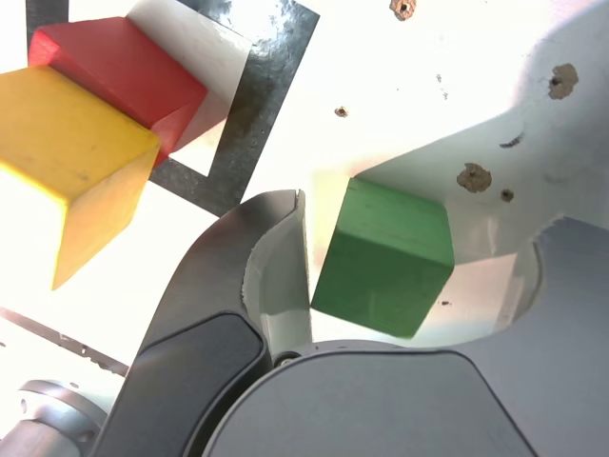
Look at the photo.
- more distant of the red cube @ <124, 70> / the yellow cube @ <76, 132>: red cube
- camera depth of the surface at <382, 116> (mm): 135
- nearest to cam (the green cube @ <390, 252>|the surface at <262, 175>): green cube @ <390, 252>
